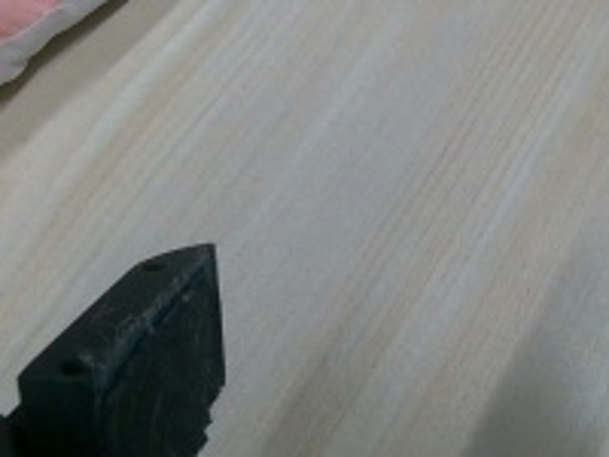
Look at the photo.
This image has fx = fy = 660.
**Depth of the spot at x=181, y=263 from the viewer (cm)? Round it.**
9

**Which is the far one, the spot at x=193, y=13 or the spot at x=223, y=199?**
spot at x=193, y=13

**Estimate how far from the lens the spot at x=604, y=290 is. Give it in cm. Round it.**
13

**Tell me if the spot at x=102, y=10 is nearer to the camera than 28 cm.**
Yes

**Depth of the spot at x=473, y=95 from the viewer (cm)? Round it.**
15

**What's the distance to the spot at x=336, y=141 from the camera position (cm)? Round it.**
15

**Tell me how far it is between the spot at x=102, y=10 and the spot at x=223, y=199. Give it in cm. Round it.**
6

